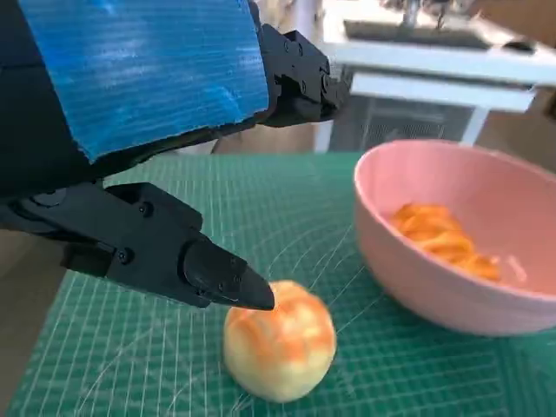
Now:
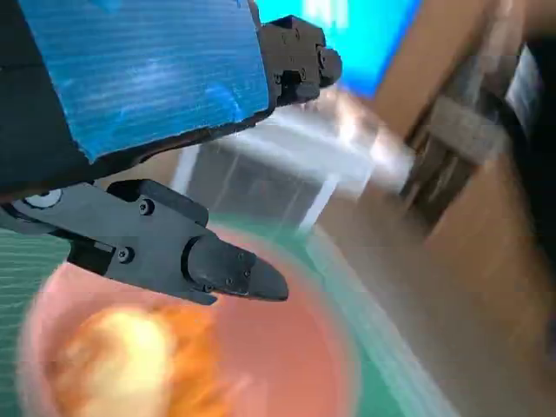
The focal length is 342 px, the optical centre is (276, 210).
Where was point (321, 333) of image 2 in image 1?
[547, 225]
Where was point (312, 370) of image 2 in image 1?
[546, 255]
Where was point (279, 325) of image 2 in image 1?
[497, 227]
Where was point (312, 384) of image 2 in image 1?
[550, 265]
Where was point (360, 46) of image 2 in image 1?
out of view
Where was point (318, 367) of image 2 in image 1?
[552, 251]
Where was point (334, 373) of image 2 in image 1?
out of view
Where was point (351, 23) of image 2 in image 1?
out of view
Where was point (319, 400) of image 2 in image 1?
out of view
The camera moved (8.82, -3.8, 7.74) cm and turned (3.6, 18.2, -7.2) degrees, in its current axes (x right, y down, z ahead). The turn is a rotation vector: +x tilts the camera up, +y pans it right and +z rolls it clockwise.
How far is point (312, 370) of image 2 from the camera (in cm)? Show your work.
Match in image 1: (546, 255)
Lens distortion: small
Without the rotation = (546, 255) rotated by (-3.6, -18.2, 7.2) degrees = (396, 290)
Disparity in x = 396 − 312 = 84 px
Pixels from centre = 396 − 276 = 120 px
Depth = (focal length × move right − pixels from centre × move ahead) / disparity = (342 × 8.82 − 120 × 7.74) / 84 = (3016.44 − 928.8) / 84 = 2087.64 / 84 = 24.9 cm
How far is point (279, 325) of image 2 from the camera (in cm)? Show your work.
Match in image 1: (497, 227)
Lens distortion: small
Without the rotation = (497, 227) rotated by (-3.6, -18.2, 7.2) degrees = (362, 263)
Disparity in x = 362 − 279 = 83 px
Pixels from centre = 362 − 276 = 86 px
Depth = (focal length × move right − pixels from centre × move ahead) / disparity = (342 × 8.82 − 86 × 7.74) / 83 = (3016.44 − 665.64) / 83 = 2350.8 / 83 = 28.3 cm
